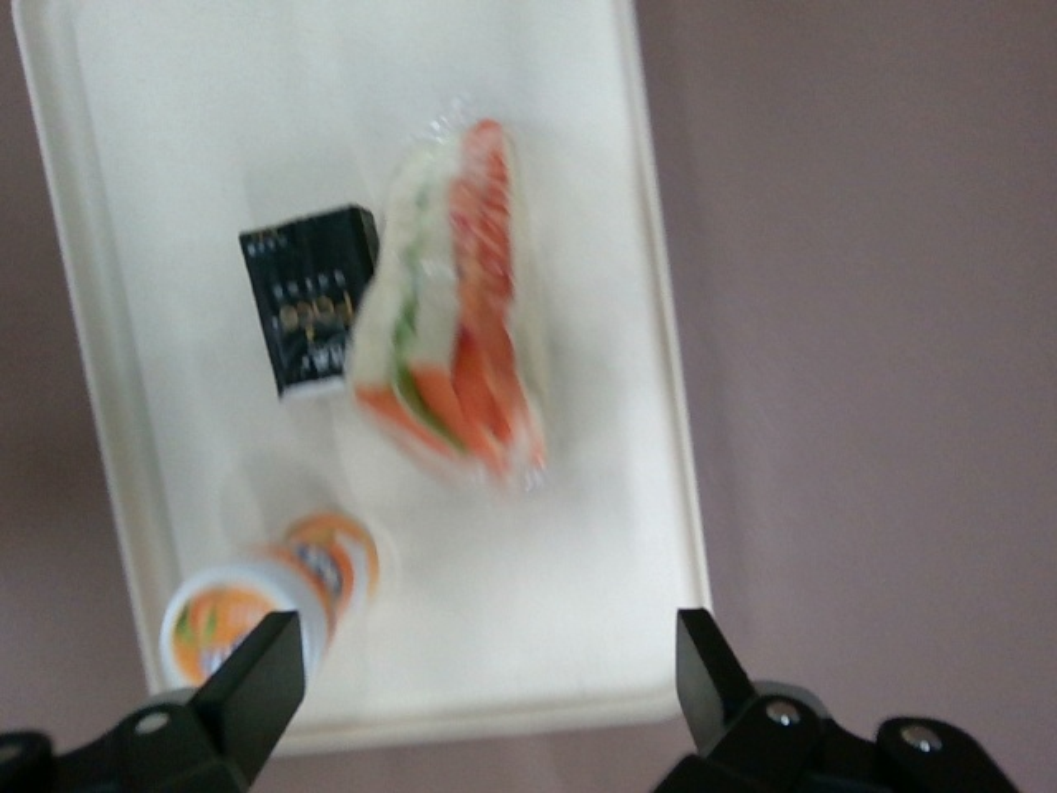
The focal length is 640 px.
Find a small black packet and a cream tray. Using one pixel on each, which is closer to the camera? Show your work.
Small black packet: pixel (309, 301), depth: about 26.0 cm
Cream tray: pixel (200, 99), depth: about 28.6 cm
Comparison: 26.0 < 28.6
Closer to the camera: small black packet
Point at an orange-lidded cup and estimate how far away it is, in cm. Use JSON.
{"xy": [263, 595], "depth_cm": 21.6}
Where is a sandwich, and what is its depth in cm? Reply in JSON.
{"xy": [455, 331], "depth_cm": 19.3}
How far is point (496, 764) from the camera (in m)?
0.304
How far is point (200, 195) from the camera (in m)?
0.290
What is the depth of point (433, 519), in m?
0.295
